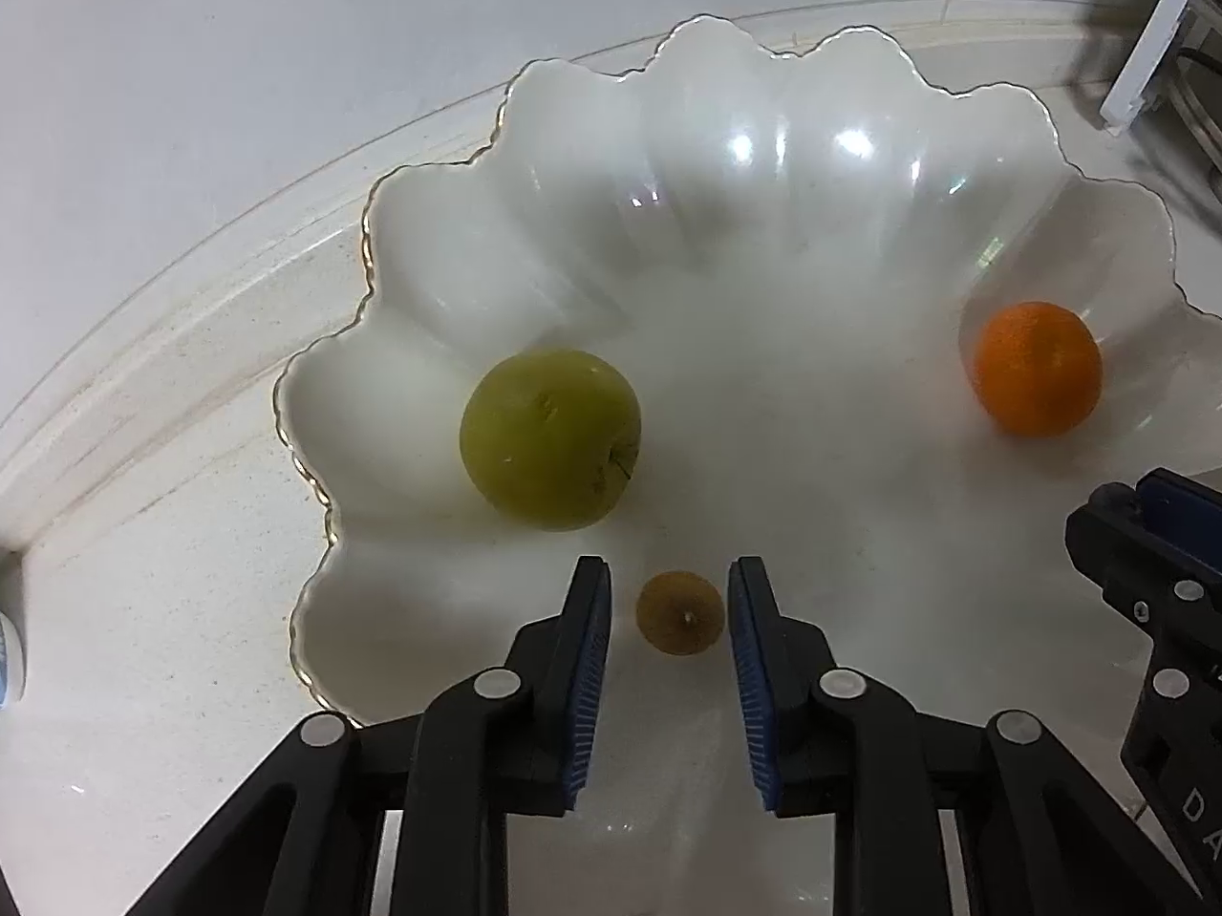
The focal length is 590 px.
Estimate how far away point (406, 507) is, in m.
0.140
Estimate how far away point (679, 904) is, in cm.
13.3
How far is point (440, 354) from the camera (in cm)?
15.9
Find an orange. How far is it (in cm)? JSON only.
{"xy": [1039, 370], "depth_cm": 15.4}
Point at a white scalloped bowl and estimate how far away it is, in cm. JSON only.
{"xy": [772, 179], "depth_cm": 19.9}
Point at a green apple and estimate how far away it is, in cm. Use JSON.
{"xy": [549, 438], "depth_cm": 13.6}
